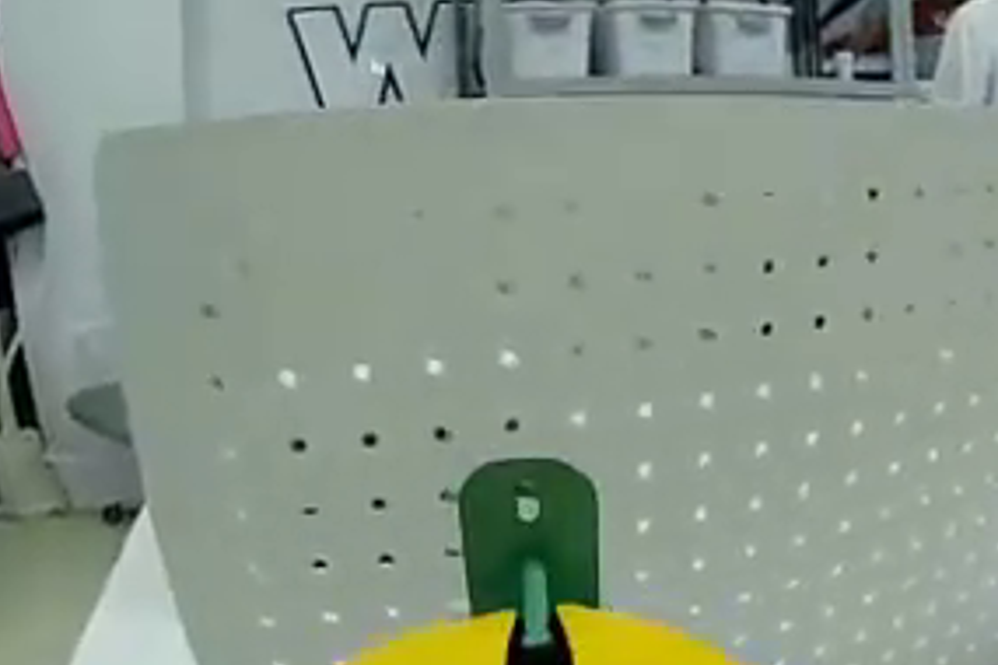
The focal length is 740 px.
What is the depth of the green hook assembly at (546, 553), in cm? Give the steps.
True size ≈ 2.4 cm
Opposite edges: (463, 553), (597, 553)
Apparent size = 597 - 463 = 134 px
Distance from the camera = focal length × true size / apparent size = 740 × 2.4 / 134 = 13.3 cm
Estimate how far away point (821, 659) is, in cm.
32.6
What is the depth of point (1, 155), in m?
1.97
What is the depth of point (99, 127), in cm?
212.9
